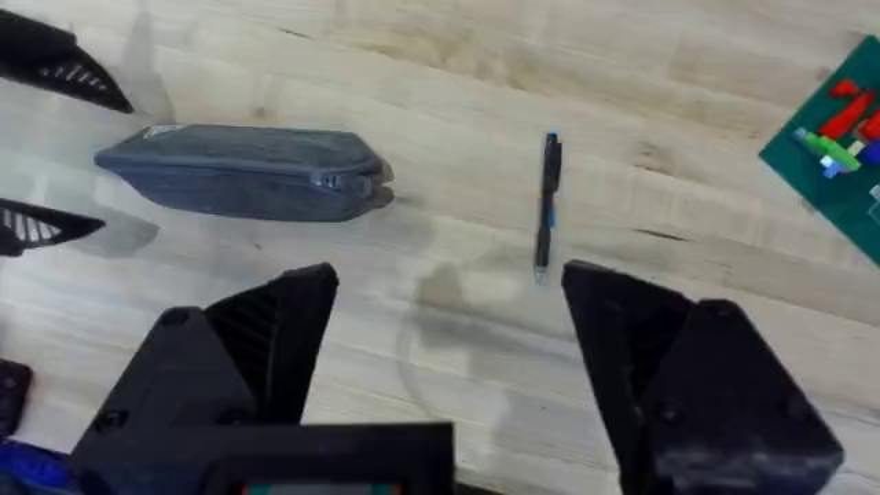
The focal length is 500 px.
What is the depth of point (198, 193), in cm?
41.8
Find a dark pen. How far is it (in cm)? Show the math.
Position in the image: (554, 146)
Edge pixels: (541, 284), (555, 133)
Apparent span = √((555 - 541)² + (284 - 133)²) = 152 px
Real span ≈ 14.4 cm
Depth = focal length · real span / apparent span = 500 · 14.4 / 152 = 47.4 cm
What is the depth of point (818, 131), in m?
0.477
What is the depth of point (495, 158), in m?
0.485
